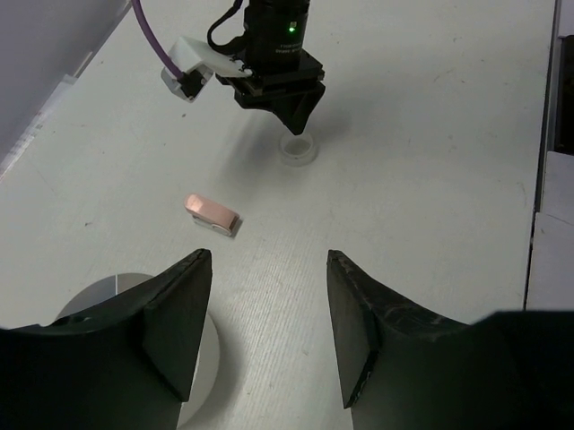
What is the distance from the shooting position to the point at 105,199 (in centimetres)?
48.0

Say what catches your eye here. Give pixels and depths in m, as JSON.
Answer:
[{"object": "tan clip", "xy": [213, 214], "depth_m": 0.414}]

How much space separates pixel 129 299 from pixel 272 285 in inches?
12.71

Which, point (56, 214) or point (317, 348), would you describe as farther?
point (56, 214)

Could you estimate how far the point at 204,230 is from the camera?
17.51 inches

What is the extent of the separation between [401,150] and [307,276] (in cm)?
20.9

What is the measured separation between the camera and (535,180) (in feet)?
1.385

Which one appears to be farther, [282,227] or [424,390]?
[282,227]

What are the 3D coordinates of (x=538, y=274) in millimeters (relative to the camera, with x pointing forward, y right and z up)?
(376, 279, -61)

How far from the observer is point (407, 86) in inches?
19.74

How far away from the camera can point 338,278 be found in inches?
4.52

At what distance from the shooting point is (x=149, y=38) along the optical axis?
29.0 centimetres

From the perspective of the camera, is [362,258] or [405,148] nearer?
[362,258]

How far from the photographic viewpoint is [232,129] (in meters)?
0.504

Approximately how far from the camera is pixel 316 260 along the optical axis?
41.4 cm

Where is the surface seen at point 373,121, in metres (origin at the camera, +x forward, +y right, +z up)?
(0.483, 0.128, 0.133)

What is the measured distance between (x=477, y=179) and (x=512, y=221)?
0.064 meters

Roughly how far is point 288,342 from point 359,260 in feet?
0.402
